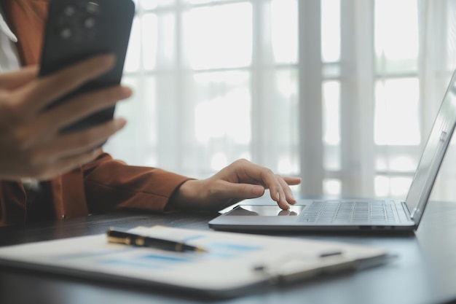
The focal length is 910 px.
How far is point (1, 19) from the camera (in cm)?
127.3
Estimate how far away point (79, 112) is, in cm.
77.8
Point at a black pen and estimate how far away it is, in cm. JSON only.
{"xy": [148, 241], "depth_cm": 82.5}
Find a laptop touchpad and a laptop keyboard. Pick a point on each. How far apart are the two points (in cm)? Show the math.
Laptop touchpad: at (265, 211), depth: about 109.2 cm
Laptop keyboard: at (350, 211), depth: about 105.5 cm
Gap across the image: about 9.6 cm
Depth gap = 109.2 - 105.5 = 3.7 cm
Total distance = sqrt(gap across the image^2 + depth gap^2) = sqrt(9.6^2 + 3.7^2) = 10.3 cm
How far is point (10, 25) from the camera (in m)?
1.302
